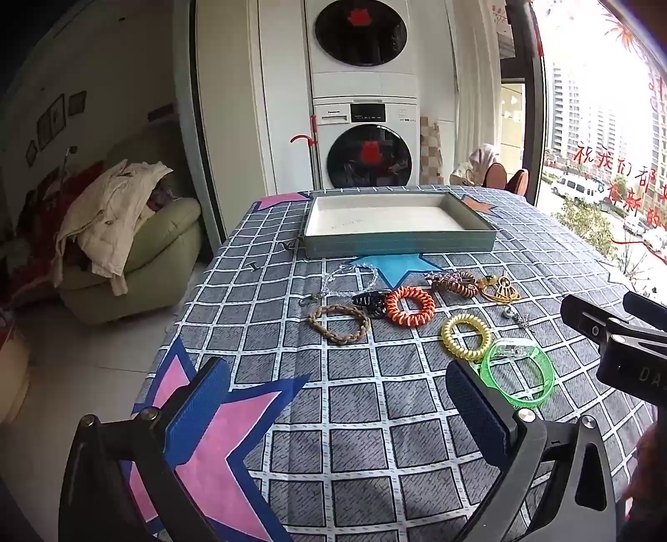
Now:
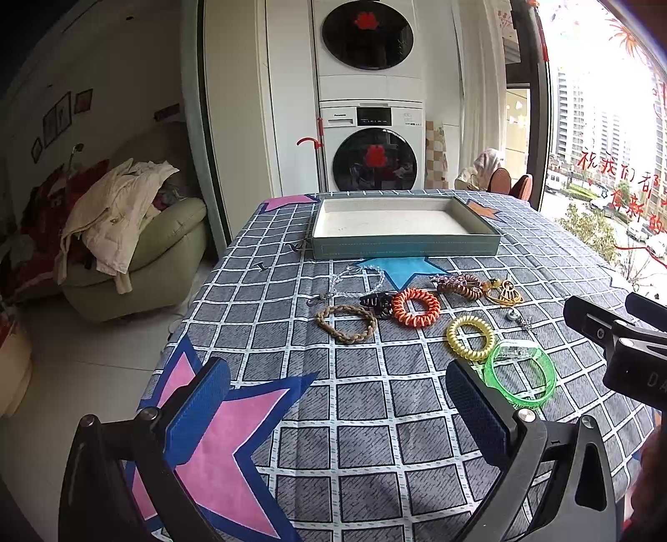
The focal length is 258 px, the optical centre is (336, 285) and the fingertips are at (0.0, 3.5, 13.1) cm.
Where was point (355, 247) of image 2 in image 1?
[348, 245]
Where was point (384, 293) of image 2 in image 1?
[378, 291]
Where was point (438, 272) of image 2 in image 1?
[432, 269]
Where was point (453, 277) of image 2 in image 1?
[448, 274]
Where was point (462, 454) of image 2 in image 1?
[457, 456]
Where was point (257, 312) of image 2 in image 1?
[249, 313]
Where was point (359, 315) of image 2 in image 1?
[351, 315]
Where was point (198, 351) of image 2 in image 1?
[190, 354]
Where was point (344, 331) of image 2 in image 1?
[336, 331]
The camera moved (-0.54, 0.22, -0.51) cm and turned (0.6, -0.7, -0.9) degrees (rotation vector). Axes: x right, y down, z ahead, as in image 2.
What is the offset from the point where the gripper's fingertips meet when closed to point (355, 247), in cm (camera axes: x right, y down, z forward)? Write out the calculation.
In image 1: (348, 245)
Lens distortion: small
Corrected for the turn = (348, 245) rotated by (-0.6, 0.7, 0.9) degrees = (352, 248)
Parallax in x = 352 − 355 = -3 px, too small to triangulate
Estimated depth ≈ 35.8 cm
Right of the camera = (x − centre x) × depth / focal length = (355 − 336) × 35.8 / 258 = 2.6 cm
Down from the camera = (y − centre y) × depth / focal length = (247 − 285) × 35.8 / 258 = -5.3 cm
From the fingertips = (right, down, depth) − fingertips = (2.6, -5.3, 35.8) − (0.0, 3.5, 13.1) = (2.6, -8.8, 22.7) cm
Would the fingertips close on that exact spot? no
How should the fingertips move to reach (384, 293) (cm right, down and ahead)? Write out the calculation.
In image 1: (378, 291)
Lens distortion: small
Corrected for the turn = (378, 291) rotated by (-0.6, 0.7, 0.9) degrees = (381, 294)
Parallax in x = 381 − 384 = -3 px, too small to triangulate
Estimated depth ≈ 27.3 cm
Right of the camera = (x − centre x) × depth / focal length = (384 − 336) × 27.3 / 258 = 5.1 cm
Down from the camera = (y − centre y) × depth / focal length = (293 − 285) × 27.3 / 258 = 0.8 cm
From the fingertips = (right, down, depth) − fingertips = (5.1, 0.8, 27.3) − (0.0, 3.5, 13.1) = (5.1, -2.7, 14.2) cm
Would the fingertips close on that exact spot? no
